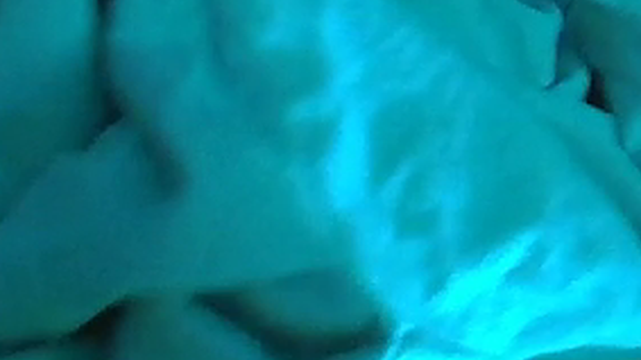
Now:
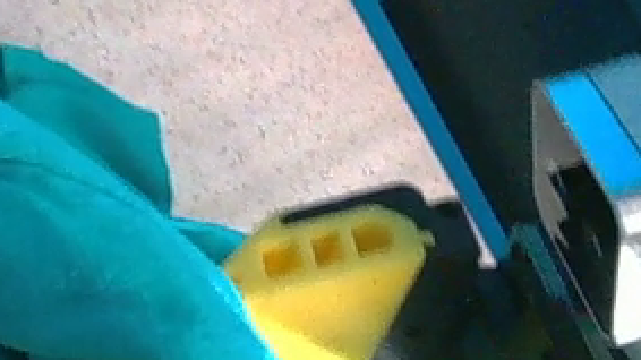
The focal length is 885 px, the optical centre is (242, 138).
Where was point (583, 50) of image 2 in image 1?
out of view
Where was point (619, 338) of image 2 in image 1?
out of view
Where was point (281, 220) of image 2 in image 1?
moved
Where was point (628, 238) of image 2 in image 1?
out of view
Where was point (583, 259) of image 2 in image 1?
out of view
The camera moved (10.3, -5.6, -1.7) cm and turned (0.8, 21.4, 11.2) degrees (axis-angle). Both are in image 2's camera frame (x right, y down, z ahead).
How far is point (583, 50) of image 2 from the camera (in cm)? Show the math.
In image 1: out of view, so can't triangulate
Estimated depth ~ 68.1 cm
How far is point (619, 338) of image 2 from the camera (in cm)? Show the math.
In image 1: out of view, so can't triangulate
Estimated depth ~ 16.8 cm
